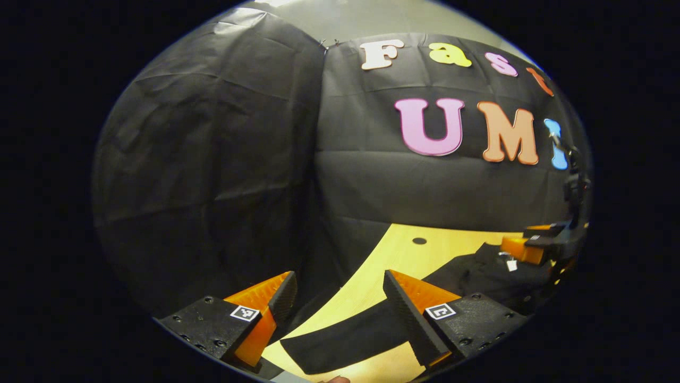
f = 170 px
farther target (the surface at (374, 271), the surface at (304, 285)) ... The surface at (304, 285)
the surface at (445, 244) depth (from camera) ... 46 cm
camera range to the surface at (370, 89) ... 66 cm
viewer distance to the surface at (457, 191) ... 56 cm
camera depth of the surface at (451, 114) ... 51 cm
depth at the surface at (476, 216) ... 53 cm
